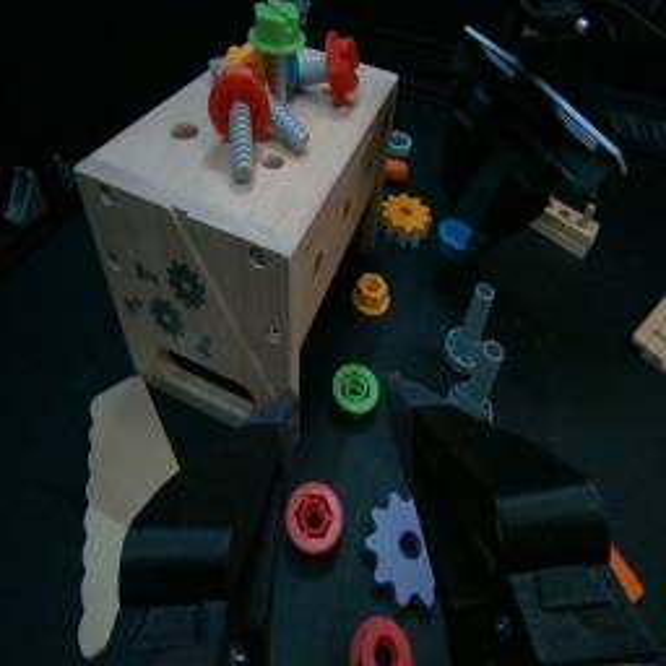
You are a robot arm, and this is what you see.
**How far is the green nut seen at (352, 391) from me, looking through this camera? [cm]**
About 27.9 centimetres

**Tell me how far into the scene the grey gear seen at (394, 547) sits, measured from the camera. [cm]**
About 21.9 centimetres

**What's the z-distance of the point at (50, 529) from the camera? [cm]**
About 21.8 centimetres

